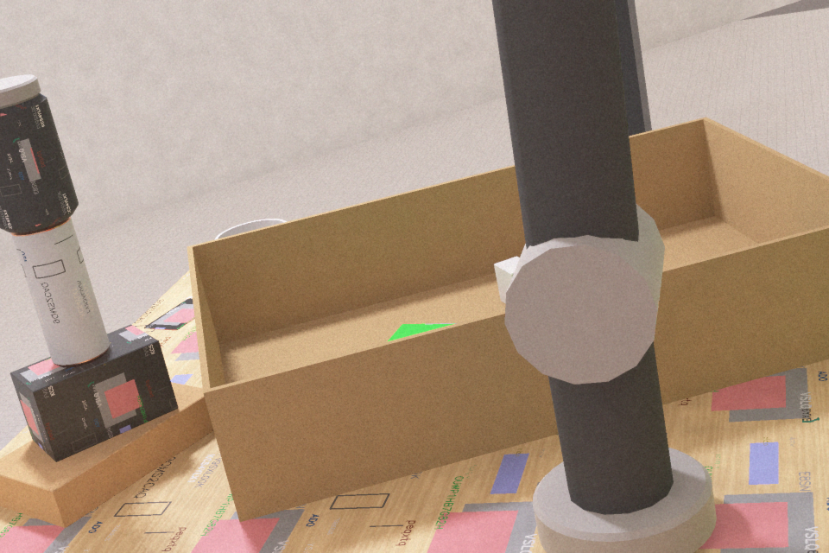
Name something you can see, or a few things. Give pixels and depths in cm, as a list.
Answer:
- box (95, 394): 116.0 cm

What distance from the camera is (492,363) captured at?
106.6 cm

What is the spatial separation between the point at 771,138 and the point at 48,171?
3.191 m

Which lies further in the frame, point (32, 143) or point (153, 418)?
point (153, 418)

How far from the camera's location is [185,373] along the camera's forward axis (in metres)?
1.382

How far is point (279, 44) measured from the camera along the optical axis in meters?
4.639

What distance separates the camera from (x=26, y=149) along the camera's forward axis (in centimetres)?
107.9

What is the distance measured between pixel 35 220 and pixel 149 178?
3501 millimetres

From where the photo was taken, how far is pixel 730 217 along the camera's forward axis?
145.5 cm

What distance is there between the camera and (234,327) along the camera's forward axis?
1.429m

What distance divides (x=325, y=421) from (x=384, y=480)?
0.077 m

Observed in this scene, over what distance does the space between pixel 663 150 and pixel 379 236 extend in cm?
33.7

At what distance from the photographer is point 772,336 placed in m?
1.110

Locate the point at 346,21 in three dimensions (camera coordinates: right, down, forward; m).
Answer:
(-0.248, -0.935, 4.737)

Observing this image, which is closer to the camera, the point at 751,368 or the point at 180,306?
the point at 751,368

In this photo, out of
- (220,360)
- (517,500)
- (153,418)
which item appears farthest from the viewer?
(220,360)

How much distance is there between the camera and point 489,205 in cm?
144.3

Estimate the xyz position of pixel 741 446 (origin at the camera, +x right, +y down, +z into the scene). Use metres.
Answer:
(0.258, 0.134, 1.022)
